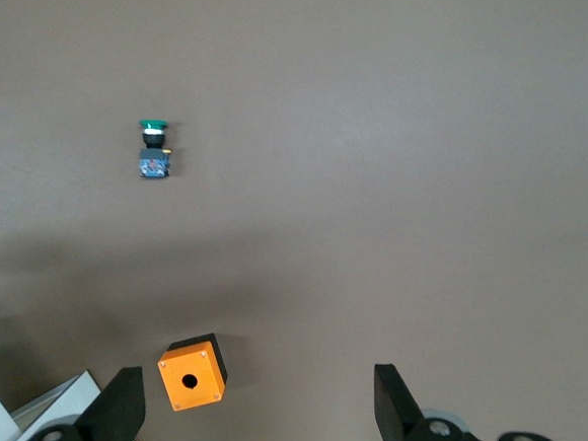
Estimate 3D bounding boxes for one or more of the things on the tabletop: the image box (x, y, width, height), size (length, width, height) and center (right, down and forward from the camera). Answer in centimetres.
- small blue electronic component: [139, 120, 32, 58]; [7.6, 4.1, 2.7]; [-19.3, -10.1, 55.0] cm
- orange black box: [158, 334, 69, 78]; [8.6, 8.1, 6.4]; [-14.3, 21.7, 57.2] cm

